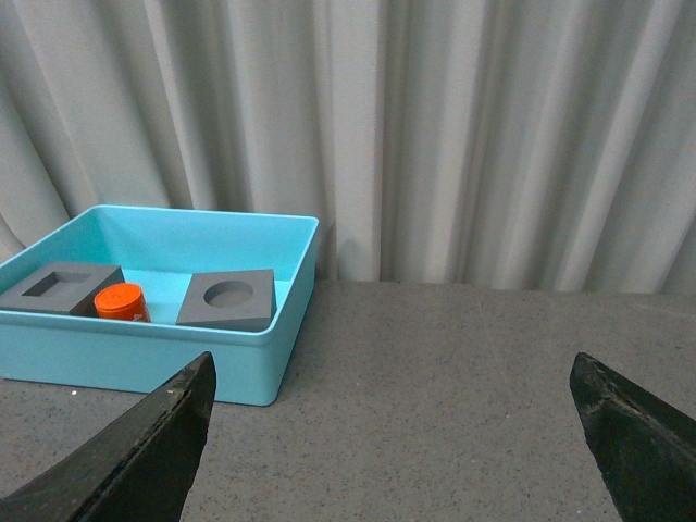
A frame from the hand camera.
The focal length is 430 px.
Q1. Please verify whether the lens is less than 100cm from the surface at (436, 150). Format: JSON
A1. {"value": true}

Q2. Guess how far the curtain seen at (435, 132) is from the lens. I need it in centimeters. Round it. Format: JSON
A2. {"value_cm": 53}

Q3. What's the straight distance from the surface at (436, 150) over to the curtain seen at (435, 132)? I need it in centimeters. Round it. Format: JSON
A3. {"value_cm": 2}

